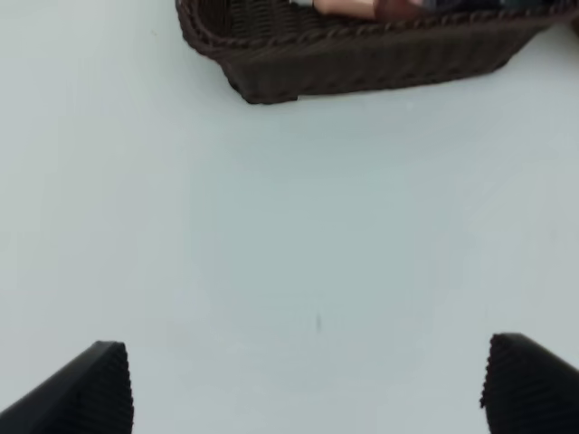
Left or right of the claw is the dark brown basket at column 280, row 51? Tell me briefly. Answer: Left.
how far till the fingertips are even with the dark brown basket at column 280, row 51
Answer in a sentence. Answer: It's 11.6 in.
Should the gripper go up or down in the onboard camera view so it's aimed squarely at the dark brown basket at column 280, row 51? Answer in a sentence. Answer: Shift up.
